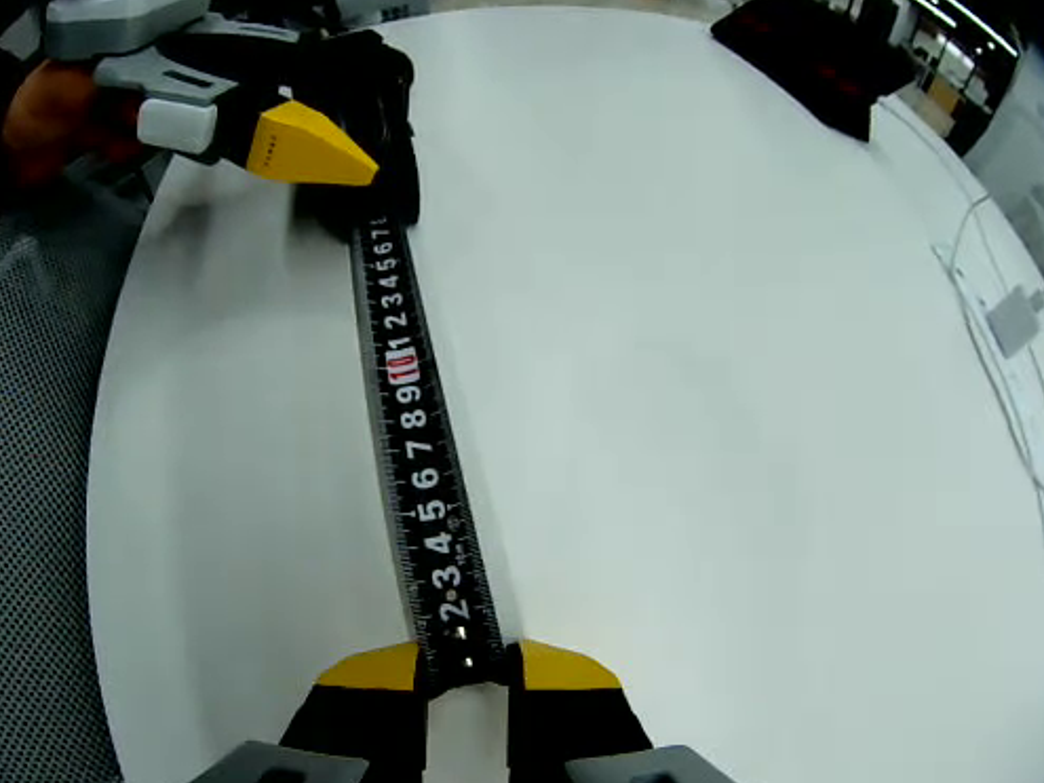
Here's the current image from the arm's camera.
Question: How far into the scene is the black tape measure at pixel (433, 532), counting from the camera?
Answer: 11.4 cm from the camera.

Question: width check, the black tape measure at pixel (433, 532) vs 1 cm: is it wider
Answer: yes

